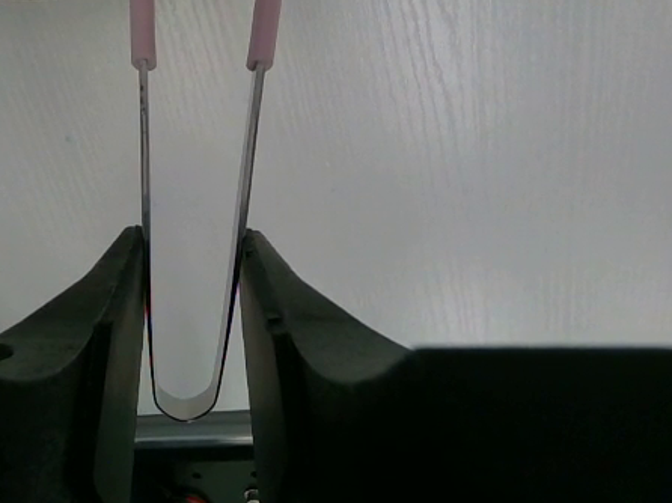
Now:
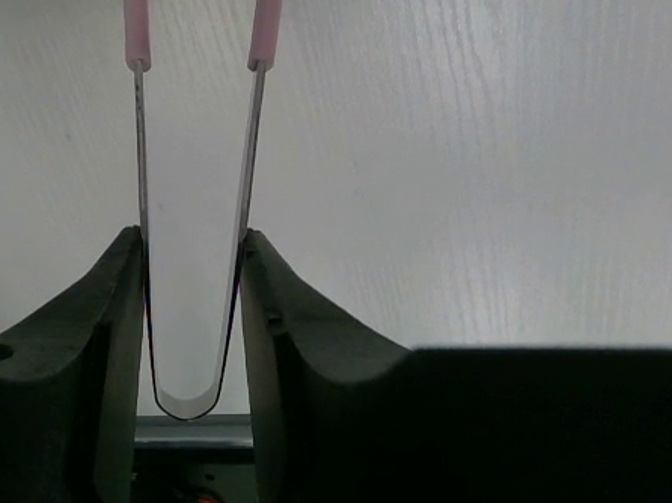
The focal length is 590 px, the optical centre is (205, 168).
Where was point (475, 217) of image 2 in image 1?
[441, 212]
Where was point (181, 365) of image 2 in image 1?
[170, 363]
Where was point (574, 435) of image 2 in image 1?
on the gripper
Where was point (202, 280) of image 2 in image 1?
[191, 278]
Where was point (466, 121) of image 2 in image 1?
[430, 123]
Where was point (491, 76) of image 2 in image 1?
[451, 81]
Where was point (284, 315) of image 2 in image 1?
on the gripper
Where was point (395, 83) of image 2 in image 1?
[366, 89]
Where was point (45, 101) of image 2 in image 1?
[48, 106]
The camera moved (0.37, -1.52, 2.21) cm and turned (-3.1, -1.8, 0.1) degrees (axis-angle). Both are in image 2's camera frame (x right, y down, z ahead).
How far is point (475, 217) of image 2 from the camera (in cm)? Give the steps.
In image 1: (441, 212)
Lens distortion: small
Without the rotation = (441, 212) rotated by (3.1, 1.8, -0.1) degrees = (462, 180)
Shift in y = 180 - 217 = -37 px
Pixels from centre = 180 - 168 = 12 px
Depth = (focal length * move down - pixels from centre * move ahead) / shift = (590 * (-1.52) - 12 * 2.21) / (-37) = (-896.8 - 26.52) / (-37) = -923.32 / (-37) = 25.0 cm
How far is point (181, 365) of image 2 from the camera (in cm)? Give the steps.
In image 1: (170, 363)
Lens distortion: small
Without the rotation = (170, 363) rotated by (3.1, 1.8, -0.1) degrees = (189, 328)
Shift in y = 328 - 365 = -37 px
Pixels from centre = 328 - 168 = 160 px
Depth = (focal length * move down - pixels from centre * move ahead) / shift = (590 * (-1.52) - 160 * 2.21) / (-37) = (-896.8 - 353.6) / (-37) = -1250.4 / (-37) = 33.8 cm
